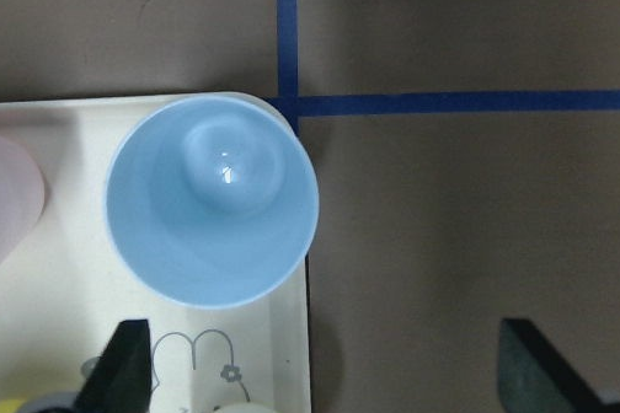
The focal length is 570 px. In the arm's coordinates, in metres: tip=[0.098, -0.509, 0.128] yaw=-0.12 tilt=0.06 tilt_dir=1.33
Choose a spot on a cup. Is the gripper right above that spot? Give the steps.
Cup: at (213, 191)
Going straight down, the gripper lands at: (311, 224)
Gap right in the picture ≈ -0.049 m
Gap up in the picture ≈ 0.019 m
Picture right, in the arm's axes = (cos(yaw), sin(yaw)) = (cos(-0.12), sin(-0.12)) = (0.993, -0.120)
Picture up, in the arm's axes = (-sin(yaw), cos(yaw)) = (0.120, 0.993)
Move = gap right × picture right + gap up × picture up = -0.049 × (0.993, -0.120) + 0.019 × (0.120, 0.993) = (-0.046, 0.025) m
Target = tip + move = (0.098, -0.509) + (-0.046, 0.025) = (0.052, -0.484) m
Distance to move = √((-0.046)² + 0.025²) = 0.052 m
Lined up (within 0.02 m)? 0.052 ≥ 0.02, so no
